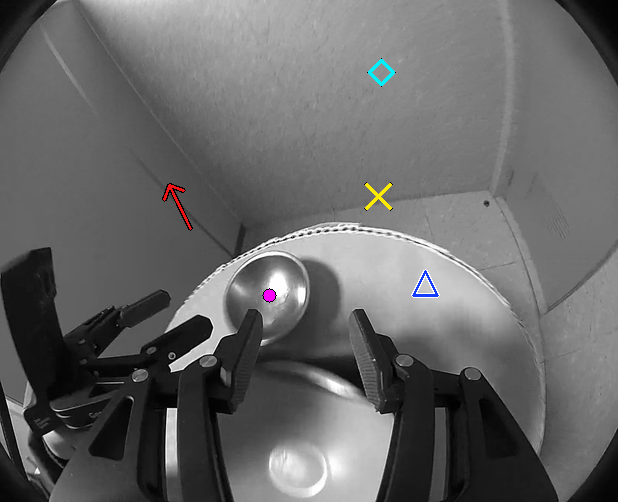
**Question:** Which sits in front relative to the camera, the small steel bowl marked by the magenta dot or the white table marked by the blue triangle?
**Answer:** the white table

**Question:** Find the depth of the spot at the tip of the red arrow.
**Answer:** 1.142 m

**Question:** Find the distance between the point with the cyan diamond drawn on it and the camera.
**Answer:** 0.823 m

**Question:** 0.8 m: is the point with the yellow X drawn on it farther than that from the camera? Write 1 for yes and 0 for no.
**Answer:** 1

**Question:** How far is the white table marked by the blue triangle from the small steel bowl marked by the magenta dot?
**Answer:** 0.191 m

